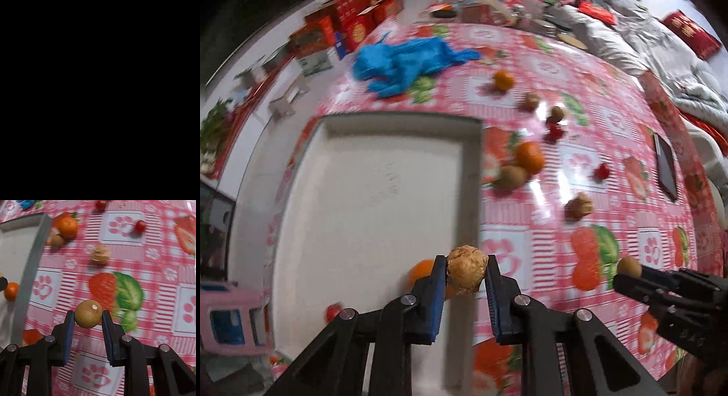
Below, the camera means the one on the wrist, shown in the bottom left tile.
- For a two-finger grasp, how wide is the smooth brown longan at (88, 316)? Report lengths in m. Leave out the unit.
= 0.025
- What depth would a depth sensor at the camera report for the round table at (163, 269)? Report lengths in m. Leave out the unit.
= 0.161
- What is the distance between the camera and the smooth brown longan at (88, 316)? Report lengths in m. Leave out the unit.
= 0.109
